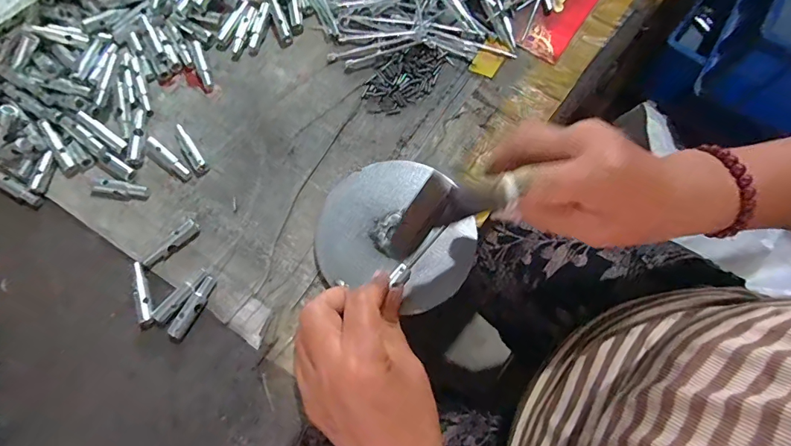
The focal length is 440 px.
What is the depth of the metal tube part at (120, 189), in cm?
37.5
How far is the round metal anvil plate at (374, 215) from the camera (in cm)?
35.4
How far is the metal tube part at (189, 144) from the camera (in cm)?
38.1
